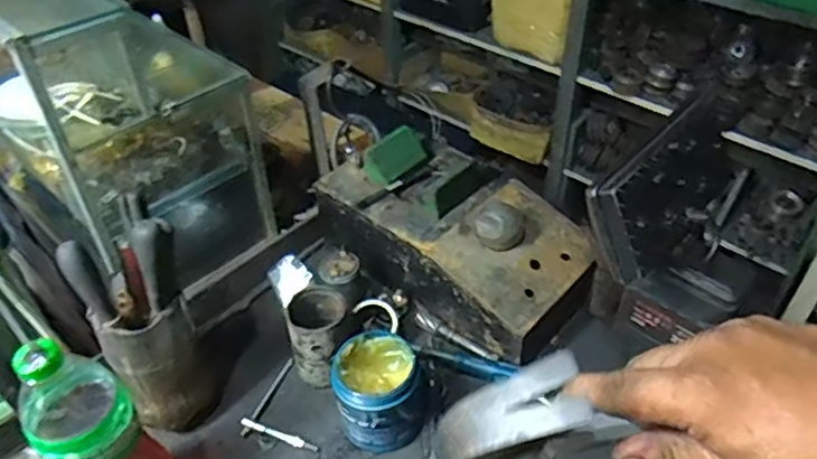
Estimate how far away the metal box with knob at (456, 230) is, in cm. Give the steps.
Opposite edges: (334, 166), (551, 339)
True size ≈ 36.5 cm
Apparent size = sqrt((551 - 334)^2 + (339 - 166)^2) = 278 px
Focal length ≈ 640 px
Distance = focal length * true size / apparent size = 640 * 36.5 / 278 = 84.0 cm
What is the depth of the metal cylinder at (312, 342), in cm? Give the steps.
Opposite edges: (331, 287), (306, 382)
True size ≈ 11.5 cm
Apparent size = sqrt((331 - 306)^2 + (382 - 287)^2) = 98 px
Distance = focal length * true size / apparent size = 640 * 11.5 / 98 = 75.1 cm
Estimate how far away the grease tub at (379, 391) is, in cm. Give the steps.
Opposite edges: (377, 329), (377, 453)
True size ≈ 13.4 cm
Apparent size = 453 - 329 = 124 px
Distance = focal length * true size / apparent size = 640 * 13.4 / 124 = 69.2 cm
